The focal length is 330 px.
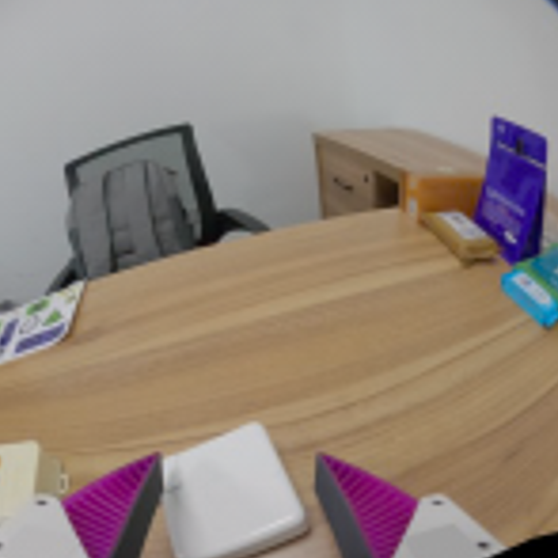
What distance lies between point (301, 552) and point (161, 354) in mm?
219

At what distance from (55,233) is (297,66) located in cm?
138.2

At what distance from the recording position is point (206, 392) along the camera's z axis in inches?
10.12

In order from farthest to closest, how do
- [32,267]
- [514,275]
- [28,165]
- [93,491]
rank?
1. [32,267]
2. [28,165]
3. [514,275]
4. [93,491]

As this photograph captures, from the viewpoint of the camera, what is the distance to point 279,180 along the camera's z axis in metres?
1.573

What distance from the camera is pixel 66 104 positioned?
3.464 ft

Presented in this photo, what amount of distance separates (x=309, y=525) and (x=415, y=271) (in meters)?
0.300

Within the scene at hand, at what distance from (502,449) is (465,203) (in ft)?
1.293

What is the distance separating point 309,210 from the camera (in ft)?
5.572

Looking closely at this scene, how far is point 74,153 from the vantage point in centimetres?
118.0

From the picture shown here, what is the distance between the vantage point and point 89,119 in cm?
113.6

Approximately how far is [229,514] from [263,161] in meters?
1.522

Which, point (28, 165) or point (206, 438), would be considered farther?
point (28, 165)

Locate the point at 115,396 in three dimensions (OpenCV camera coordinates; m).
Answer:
(-0.146, 0.103, 0.259)

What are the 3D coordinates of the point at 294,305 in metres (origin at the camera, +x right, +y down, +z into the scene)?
(0.016, 0.027, 0.341)

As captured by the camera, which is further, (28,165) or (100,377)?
(28,165)

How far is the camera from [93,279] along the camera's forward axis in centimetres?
74.9

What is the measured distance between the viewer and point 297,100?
55.40 inches

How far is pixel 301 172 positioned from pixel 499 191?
1.284 meters

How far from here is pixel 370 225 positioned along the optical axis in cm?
47.6

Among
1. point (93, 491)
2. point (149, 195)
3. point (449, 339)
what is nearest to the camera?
point (93, 491)

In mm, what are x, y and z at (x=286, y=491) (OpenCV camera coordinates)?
(7, 116, 157)

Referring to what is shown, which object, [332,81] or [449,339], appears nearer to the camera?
[449,339]
